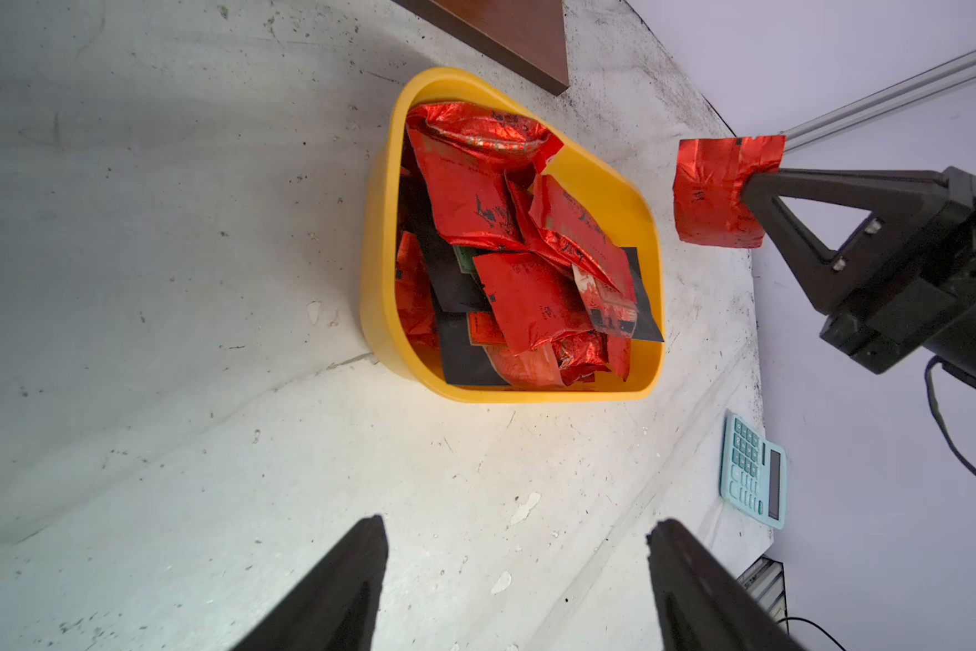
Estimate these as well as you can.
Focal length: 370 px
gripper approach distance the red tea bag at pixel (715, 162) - 18.3 cm
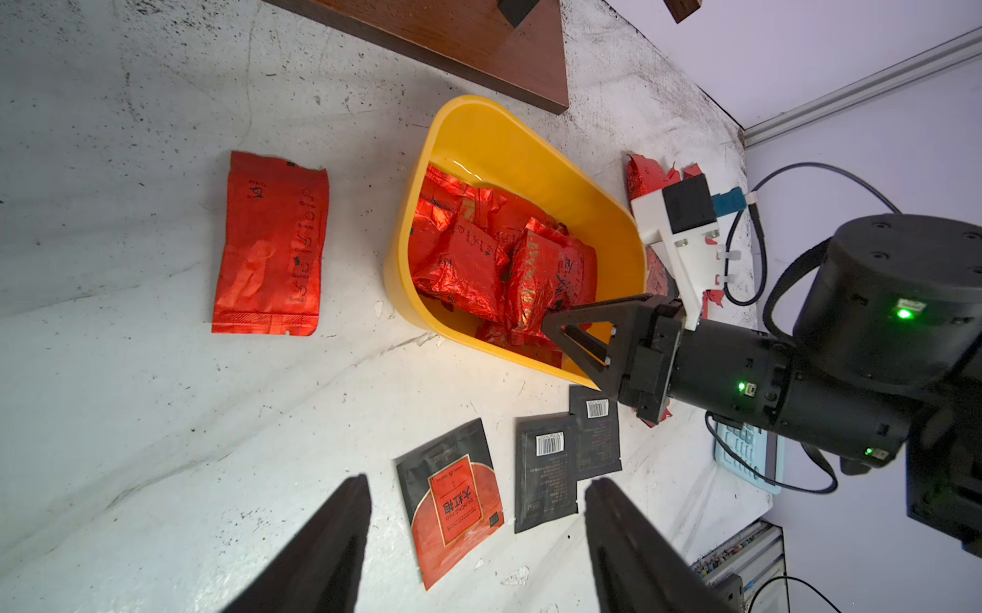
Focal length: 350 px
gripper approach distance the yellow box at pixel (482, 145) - 23.5 cm
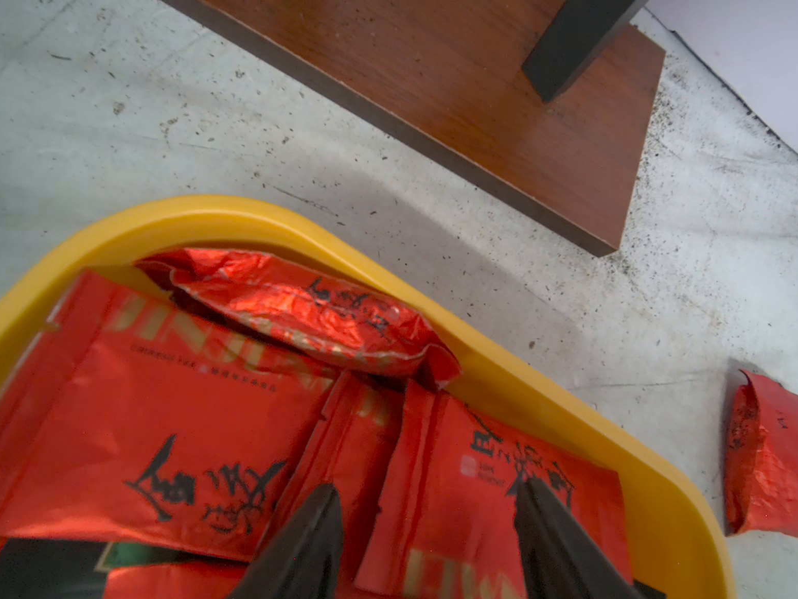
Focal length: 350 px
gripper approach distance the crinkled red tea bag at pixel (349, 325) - 2.4 cm
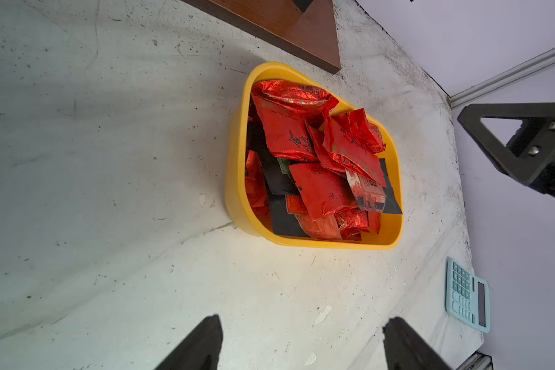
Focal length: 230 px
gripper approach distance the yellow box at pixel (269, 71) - 17.8 cm
